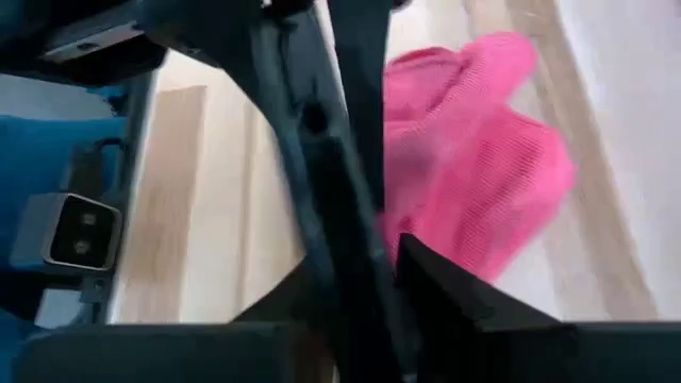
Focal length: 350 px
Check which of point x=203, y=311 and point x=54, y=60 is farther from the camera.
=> Point x=203, y=311.
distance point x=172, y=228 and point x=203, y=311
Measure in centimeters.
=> 6.5cm.
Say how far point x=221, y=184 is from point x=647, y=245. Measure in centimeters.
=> 26.4cm.
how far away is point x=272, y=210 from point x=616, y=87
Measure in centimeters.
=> 23.6cm.
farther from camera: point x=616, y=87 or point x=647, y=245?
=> Point x=616, y=87.
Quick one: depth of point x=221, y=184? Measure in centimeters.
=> 25.1cm.
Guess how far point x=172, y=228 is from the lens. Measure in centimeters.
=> 24.7cm.
